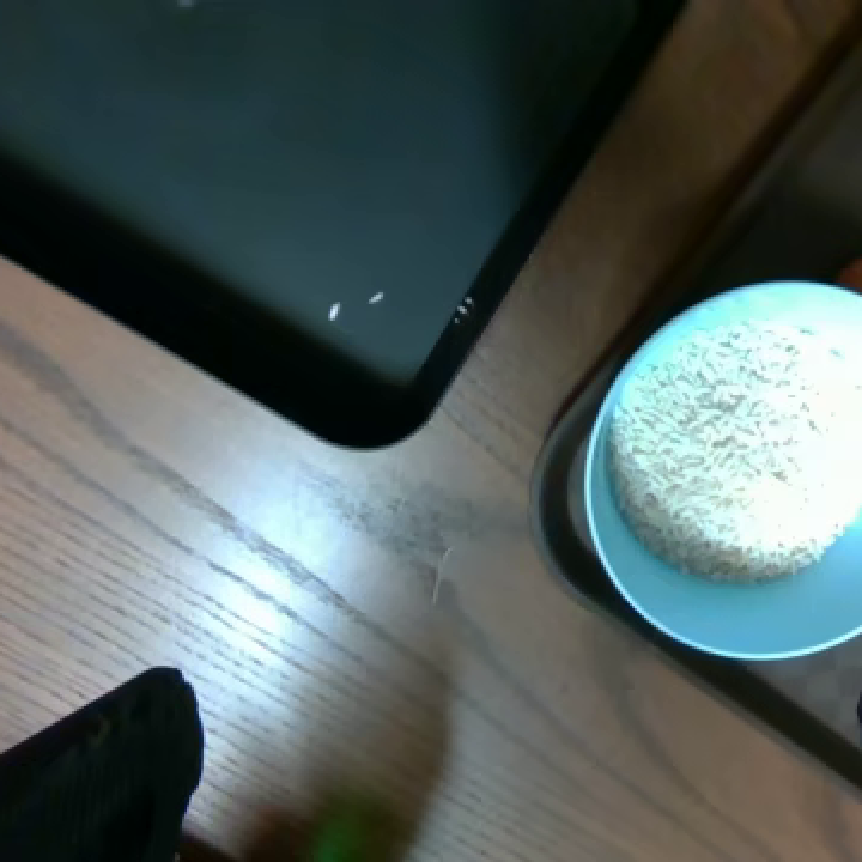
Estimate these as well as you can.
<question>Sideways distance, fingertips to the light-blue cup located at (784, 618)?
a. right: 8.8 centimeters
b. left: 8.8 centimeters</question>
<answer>a.</answer>
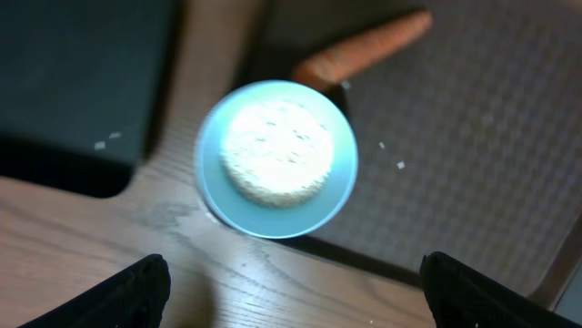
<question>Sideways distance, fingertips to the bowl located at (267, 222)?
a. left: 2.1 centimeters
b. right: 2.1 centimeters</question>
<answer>a.</answer>
